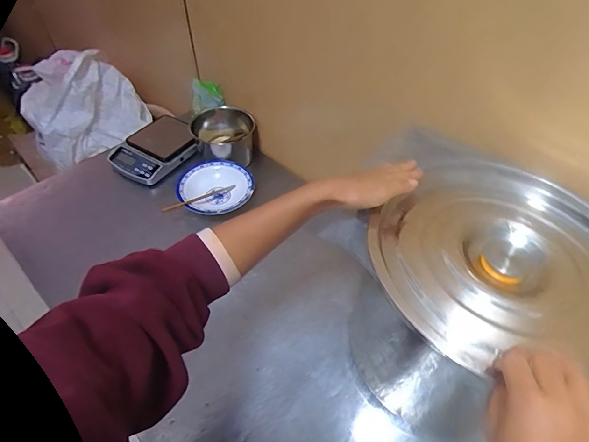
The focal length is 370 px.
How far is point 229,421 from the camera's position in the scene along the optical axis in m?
0.581

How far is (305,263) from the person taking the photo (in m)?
0.781

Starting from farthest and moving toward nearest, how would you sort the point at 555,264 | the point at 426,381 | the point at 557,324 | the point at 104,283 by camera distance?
the point at 426,381, the point at 555,264, the point at 557,324, the point at 104,283

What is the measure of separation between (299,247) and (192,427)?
15.27 inches

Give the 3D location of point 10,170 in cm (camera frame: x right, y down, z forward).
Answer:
(-153.3, -27.1, 199.7)

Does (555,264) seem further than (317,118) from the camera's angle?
No

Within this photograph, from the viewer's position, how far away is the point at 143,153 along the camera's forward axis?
2.928 ft

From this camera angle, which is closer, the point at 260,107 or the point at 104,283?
the point at 104,283

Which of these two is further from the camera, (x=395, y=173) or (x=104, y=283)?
(x=395, y=173)

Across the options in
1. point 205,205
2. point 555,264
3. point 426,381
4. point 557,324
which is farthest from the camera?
point 205,205

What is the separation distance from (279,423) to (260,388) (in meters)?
0.061

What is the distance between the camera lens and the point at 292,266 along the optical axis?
0.777 m

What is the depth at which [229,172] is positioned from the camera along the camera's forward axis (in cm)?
87.4

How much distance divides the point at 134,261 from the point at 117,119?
937 mm

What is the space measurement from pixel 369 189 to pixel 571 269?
0.241m

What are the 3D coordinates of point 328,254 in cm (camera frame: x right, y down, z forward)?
(7.3, 7.1, 79.1)

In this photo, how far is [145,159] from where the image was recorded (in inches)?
35.05

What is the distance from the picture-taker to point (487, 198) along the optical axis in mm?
505

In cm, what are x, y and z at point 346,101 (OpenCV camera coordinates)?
(12.1, -27.6, 85.4)

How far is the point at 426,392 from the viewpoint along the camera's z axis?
55.3cm

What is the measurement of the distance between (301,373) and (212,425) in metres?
0.162

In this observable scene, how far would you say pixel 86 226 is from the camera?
891 mm

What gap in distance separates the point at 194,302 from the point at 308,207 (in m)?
0.163
